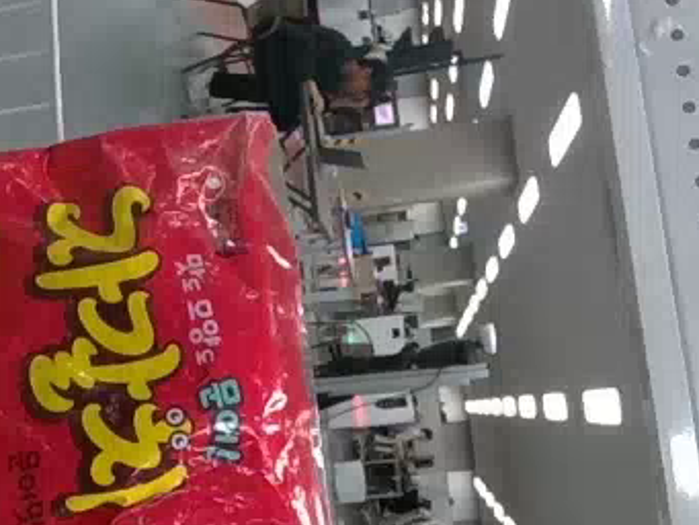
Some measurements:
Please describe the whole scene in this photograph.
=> A shiny red snack package with large yellow Korean lettering is held close to the camera, and the view is turned on its side. Behind it is a spacious indoor area with desks, equipment and rows of bright ceiling lights. A person in dark clothing is seated at a desk in the background.
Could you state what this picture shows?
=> The picture shows a red snack package with yellow Korean lettering in the foreground of a brightly lit indoor workspace, viewed sideways.
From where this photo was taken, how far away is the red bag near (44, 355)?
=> It's about 281 millimetres away.
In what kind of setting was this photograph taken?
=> It was taken in a large indoor workspace that resembles an office or laboratory.
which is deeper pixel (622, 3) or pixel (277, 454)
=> Probably pixel (622, 3).
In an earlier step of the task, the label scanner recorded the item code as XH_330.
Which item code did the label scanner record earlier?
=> XH_330
